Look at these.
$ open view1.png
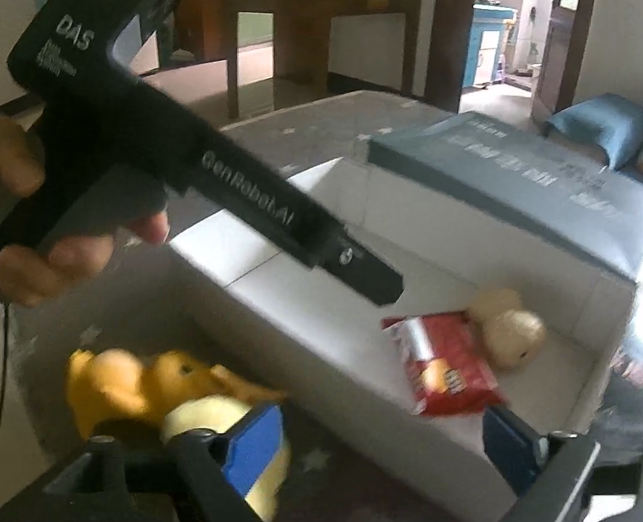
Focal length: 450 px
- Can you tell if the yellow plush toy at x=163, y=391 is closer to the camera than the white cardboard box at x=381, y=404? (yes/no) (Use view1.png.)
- no
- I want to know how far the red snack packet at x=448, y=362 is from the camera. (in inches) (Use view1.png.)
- 10.3 inches
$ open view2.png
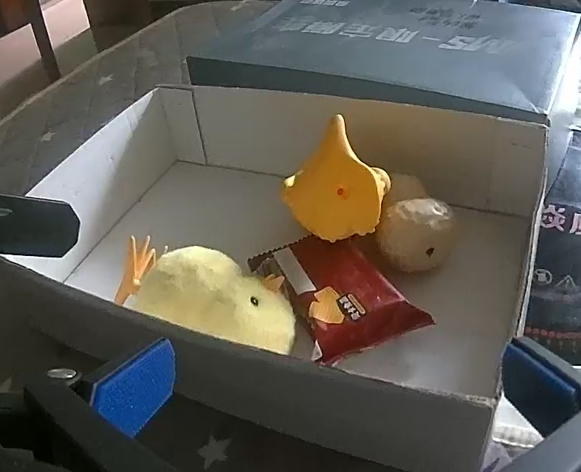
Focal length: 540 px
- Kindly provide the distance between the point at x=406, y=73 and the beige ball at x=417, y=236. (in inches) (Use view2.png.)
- 4.9 inches
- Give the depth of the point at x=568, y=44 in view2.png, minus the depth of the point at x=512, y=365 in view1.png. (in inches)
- 2.6 inches
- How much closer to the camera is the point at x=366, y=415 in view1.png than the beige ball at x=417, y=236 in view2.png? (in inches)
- 2.2 inches
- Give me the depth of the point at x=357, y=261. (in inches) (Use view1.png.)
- 7.2 inches
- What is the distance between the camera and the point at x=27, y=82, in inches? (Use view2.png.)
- 102.1 inches
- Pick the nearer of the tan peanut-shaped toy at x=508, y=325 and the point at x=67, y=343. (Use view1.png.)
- the tan peanut-shaped toy at x=508, y=325
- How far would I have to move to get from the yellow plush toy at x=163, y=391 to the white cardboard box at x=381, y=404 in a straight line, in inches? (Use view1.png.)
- 4.8 inches
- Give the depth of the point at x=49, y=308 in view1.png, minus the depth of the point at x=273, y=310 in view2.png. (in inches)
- 4.3 inches
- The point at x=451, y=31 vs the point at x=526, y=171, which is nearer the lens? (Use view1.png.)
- the point at x=526, y=171
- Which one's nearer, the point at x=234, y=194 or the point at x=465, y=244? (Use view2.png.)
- the point at x=465, y=244
